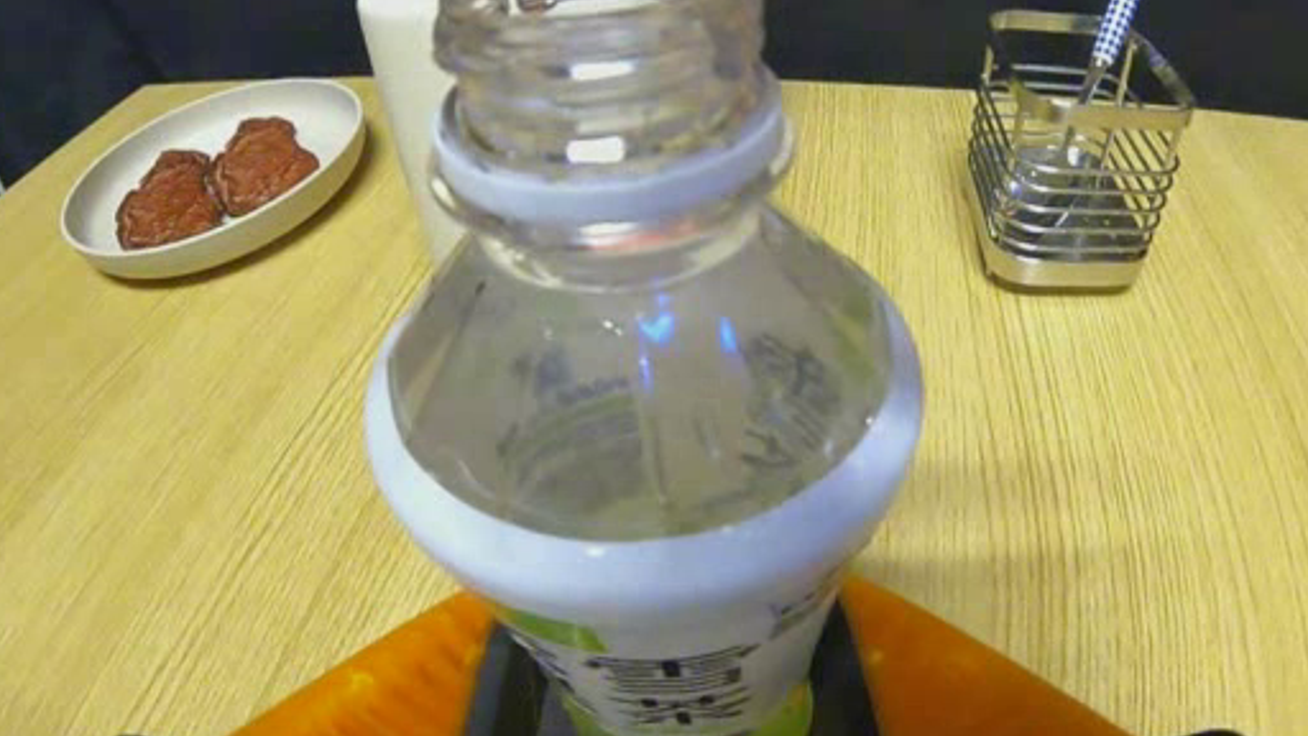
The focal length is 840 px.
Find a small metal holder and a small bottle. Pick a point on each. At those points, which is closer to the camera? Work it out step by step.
Small metal holder: pixel (1074, 159), depth ~ 30.1 cm
Small bottle: pixel (642, 402), depth ~ 7.5 cm
Compare the depths: 7.5 < 30.1
Closer to the camera: small bottle
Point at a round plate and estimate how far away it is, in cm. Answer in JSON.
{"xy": [323, 108], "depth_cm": 48.2}
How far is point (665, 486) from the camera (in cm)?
7.4
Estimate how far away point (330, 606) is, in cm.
22.7
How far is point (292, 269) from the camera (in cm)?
37.7
